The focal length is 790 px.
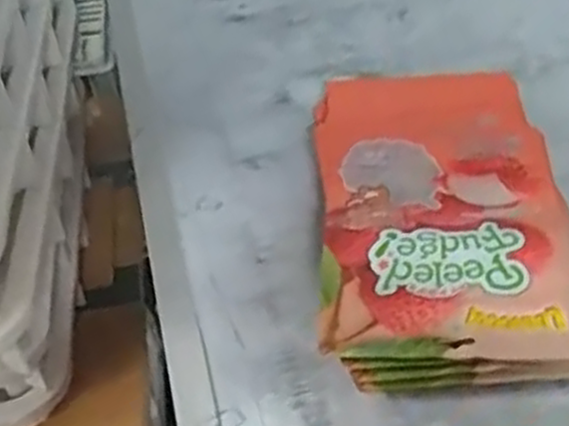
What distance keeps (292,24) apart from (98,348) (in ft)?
1.224

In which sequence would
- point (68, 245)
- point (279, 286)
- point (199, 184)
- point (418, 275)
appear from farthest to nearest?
1. point (68, 245)
2. point (199, 184)
3. point (279, 286)
4. point (418, 275)

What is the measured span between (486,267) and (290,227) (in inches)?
6.29

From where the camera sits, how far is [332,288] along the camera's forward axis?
0.494 metres

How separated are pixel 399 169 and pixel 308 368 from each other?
0.550 feet

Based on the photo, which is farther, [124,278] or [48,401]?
[124,278]

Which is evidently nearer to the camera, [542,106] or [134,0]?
[542,106]

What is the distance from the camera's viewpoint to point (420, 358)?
451 mm

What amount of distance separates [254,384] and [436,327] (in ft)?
0.391

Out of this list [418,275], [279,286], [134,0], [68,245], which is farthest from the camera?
[134,0]

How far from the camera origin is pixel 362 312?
0.477 meters

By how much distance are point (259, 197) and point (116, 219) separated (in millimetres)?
281

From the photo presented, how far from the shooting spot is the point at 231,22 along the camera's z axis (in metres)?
0.785

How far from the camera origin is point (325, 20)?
0.775m

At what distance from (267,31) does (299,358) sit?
0.383 meters

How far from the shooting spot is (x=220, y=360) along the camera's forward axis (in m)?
0.503

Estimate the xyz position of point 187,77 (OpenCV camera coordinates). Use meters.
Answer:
(-0.087, -0.122, 0.708)

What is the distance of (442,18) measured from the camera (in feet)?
2.526

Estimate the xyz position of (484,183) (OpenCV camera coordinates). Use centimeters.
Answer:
(14.2, -2.1, 55.6)

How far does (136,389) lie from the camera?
73.2 centimetres

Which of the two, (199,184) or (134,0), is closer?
(199,184)

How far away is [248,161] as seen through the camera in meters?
0.639

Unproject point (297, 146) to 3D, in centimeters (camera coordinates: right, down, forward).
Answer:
(1.1, -5.5, 65.4)
